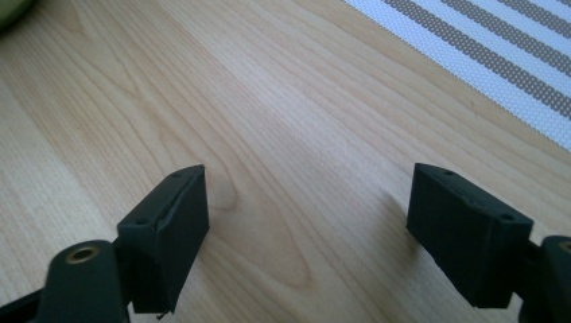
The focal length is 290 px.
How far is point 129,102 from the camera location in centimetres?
12.4

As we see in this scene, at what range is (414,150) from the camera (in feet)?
0.382

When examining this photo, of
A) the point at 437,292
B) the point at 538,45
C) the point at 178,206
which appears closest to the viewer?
the point at 178,206

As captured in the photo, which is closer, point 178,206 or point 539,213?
point 178,206

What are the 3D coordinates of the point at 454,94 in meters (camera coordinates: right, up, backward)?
(0.075, 0.029, -0.128)

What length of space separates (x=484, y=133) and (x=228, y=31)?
0.405 ft

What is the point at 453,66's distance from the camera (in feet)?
0.441

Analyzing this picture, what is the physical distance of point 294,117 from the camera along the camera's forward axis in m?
0.122

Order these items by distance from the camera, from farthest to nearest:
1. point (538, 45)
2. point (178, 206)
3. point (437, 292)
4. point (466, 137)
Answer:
point (538, 45)
point (466, 137)
point (437, 292)
point (178, 206)

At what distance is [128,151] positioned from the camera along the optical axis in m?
0.114

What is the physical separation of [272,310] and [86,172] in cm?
8.5

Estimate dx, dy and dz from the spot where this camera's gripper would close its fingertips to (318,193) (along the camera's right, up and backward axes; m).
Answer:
(0.004, -0.005, 0.004)

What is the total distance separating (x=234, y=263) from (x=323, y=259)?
30mm

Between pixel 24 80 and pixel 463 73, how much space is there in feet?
0.645

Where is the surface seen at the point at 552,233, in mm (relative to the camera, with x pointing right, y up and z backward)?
(95, -26, -104)

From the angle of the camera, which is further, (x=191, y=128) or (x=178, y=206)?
(x=191, y=128)

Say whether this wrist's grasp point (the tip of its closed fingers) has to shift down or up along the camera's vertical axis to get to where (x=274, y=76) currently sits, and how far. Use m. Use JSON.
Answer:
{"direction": "up", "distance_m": 0.045}

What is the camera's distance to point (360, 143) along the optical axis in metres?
0.117

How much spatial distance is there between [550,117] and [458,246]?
99mm

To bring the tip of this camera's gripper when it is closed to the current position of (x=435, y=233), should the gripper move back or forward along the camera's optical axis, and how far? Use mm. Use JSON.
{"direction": "back", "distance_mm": 36}

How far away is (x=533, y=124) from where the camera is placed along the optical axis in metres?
0.122

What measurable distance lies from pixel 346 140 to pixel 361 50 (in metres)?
0.050

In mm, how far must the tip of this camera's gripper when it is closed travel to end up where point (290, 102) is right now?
34

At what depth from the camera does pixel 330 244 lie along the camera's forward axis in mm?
101

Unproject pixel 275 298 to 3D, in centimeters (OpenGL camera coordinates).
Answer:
(-0.3, -4.4, -9.4)

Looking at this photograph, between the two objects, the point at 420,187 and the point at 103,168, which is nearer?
the point at 420,187

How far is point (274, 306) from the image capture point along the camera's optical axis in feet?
0.304
